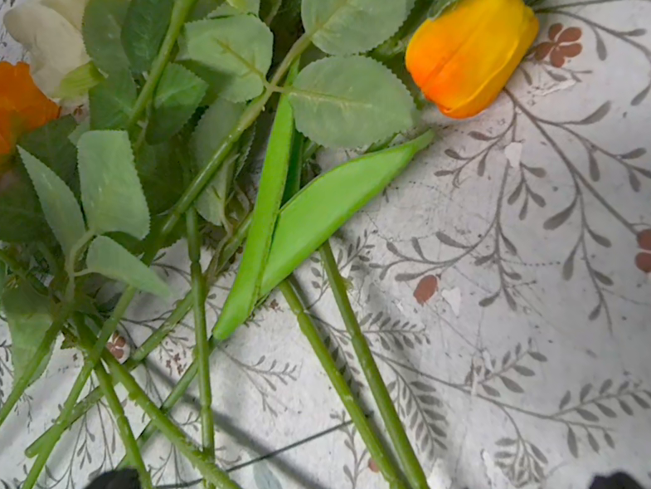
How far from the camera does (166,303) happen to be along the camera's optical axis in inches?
11.31

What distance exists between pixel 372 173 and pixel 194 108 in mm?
83

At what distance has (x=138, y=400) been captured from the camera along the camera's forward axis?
0.871ft

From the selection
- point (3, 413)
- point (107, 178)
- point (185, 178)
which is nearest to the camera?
point (107, 178)

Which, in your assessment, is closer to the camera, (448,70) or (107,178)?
(448,70)

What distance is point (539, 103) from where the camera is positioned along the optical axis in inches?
7.47

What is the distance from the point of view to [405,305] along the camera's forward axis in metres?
0.211

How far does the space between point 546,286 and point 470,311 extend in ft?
0.091

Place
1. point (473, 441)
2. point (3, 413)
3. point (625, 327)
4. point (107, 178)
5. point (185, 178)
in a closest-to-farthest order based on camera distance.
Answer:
point (625, 327) → point (473, 441) → point (107, 178) → point (185, 178) → point (3, 413)

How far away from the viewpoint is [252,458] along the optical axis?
0.795 feet

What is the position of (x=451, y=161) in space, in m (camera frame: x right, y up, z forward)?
(0.048, 0.030, 0.207)

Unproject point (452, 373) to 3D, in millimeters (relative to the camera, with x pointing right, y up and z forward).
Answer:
(45, -41, 196)

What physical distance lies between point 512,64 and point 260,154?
125 mm

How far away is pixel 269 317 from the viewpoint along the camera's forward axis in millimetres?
248

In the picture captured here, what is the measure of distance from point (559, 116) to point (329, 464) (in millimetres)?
146

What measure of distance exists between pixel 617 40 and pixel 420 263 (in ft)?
0.330

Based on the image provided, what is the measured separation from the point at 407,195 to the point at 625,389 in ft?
0.318

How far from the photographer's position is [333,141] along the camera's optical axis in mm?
207

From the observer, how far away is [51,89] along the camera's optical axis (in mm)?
323

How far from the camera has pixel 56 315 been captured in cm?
29.9

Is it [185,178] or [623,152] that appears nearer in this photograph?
[623,152]

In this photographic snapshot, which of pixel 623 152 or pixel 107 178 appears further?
pixel 107 178

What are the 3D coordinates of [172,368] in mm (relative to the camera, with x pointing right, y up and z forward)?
(-71, -53, 279)
